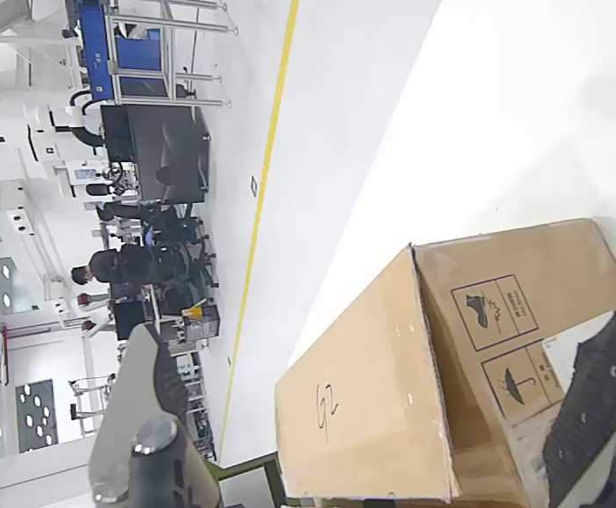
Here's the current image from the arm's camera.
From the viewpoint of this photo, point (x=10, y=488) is 470 cm away.
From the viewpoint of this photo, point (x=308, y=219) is 249 cm away.
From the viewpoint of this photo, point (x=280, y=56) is 255 cm away.
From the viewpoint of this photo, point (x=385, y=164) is 49 cm away.
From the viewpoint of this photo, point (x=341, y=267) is 64 cm away.
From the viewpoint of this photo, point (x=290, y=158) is 264 cm away.
